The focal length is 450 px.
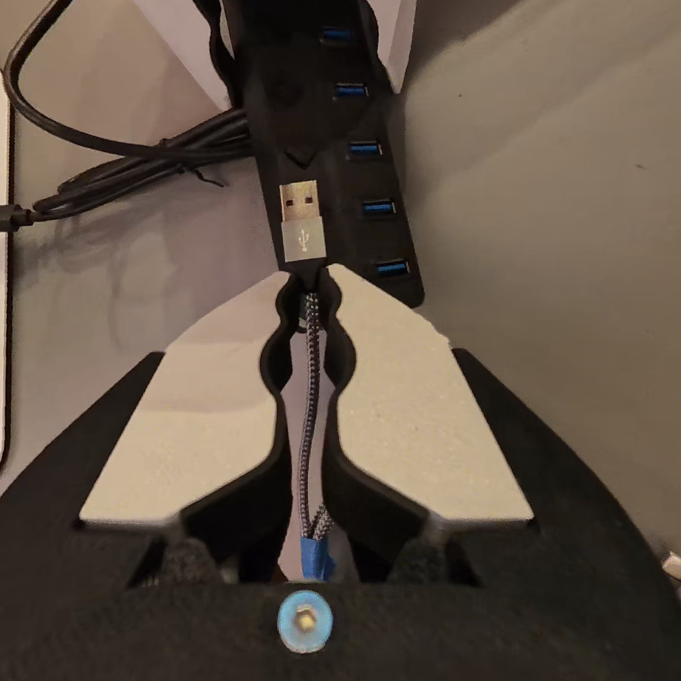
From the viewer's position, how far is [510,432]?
7.9cm

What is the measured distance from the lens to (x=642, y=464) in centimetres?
17.2

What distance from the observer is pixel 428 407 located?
83 millimetres

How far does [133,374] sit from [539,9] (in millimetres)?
197

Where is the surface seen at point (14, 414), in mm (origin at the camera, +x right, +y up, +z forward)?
(-164, -36, 215)

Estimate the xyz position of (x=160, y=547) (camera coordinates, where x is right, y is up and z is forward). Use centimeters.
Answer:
(-2.5, -2.8, 6.1)

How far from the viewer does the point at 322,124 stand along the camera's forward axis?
15.3 cm

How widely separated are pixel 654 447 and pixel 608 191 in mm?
93

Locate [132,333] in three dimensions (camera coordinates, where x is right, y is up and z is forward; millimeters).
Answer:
(-99, 4, 203)

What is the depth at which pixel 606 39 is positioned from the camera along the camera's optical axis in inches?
6.60

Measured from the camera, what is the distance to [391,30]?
14.6 cm

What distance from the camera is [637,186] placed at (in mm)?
168

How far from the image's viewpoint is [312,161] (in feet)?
0.493

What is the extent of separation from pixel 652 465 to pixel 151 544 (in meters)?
0.175

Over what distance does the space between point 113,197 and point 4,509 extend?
174 mm

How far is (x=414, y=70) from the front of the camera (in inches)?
7.04
